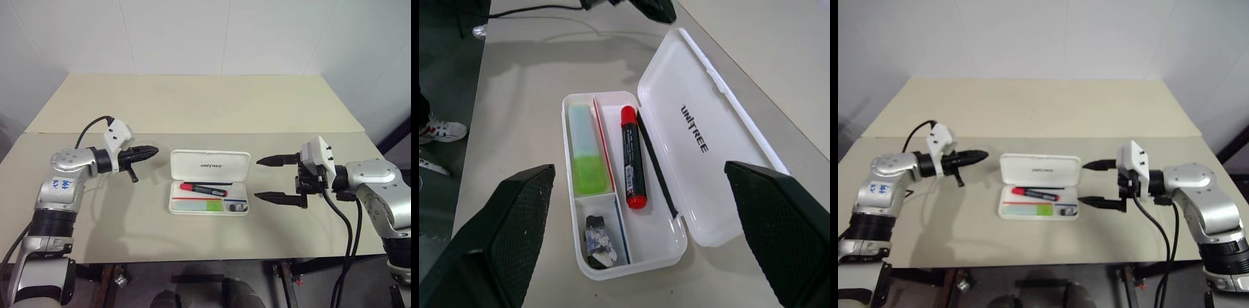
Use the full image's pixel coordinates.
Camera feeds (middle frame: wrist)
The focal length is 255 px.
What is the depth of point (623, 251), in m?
0.210
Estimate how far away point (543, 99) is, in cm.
31.5
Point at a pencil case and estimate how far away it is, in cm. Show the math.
Position in the image: (701, 132)
Endpoints: (571, 216), (743, 108)
Size in pixels = √((743 − 571)² + (216 − 108)²) = 203 px
Physical size ≈ 16.0 cm
Distance = focal length × physical size / size in pixels = 255 × 16.0 / 203 = 20.1 cm
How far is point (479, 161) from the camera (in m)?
0.252
